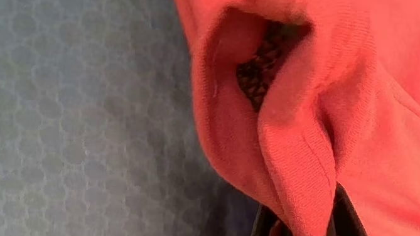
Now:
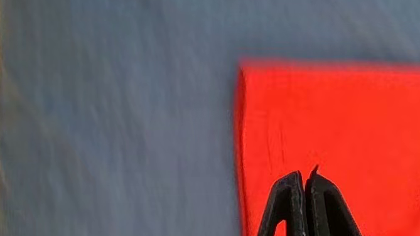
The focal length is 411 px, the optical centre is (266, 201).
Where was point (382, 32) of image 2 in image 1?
out of view
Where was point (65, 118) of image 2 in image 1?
out of view
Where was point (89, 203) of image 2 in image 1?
out of view
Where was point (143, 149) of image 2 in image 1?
out of view
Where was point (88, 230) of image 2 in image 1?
out of view
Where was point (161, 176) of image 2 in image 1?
out of view
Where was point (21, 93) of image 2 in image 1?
out of view
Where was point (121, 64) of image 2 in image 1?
out of view
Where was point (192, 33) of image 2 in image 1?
out of view
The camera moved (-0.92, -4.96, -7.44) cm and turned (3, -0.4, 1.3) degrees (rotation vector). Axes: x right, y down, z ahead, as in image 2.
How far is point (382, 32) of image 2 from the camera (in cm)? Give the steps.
In image 1: out of view, so can't triangulate
Depth by eye ≈ 20.4 cm
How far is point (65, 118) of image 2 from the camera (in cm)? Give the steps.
In image 1: out of view, so can't triangulate
Depth by eye ≈ 18.3 cm
